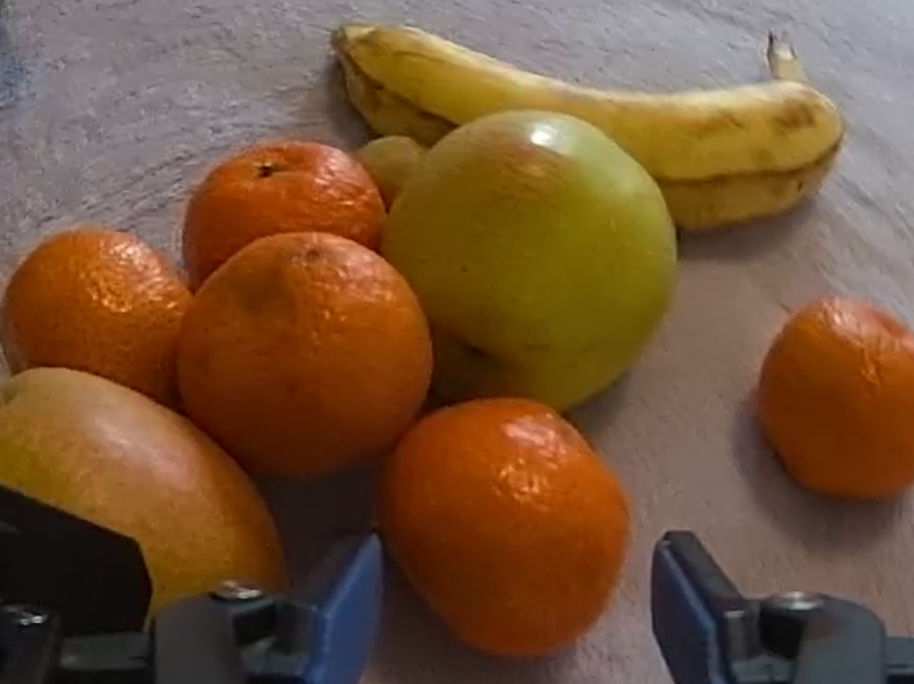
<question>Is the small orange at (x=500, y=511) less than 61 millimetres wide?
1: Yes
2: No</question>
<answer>1</answer>
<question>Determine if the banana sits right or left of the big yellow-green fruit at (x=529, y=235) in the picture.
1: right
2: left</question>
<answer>1</answer>
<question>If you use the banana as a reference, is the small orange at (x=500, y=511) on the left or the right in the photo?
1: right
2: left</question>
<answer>2</answer>
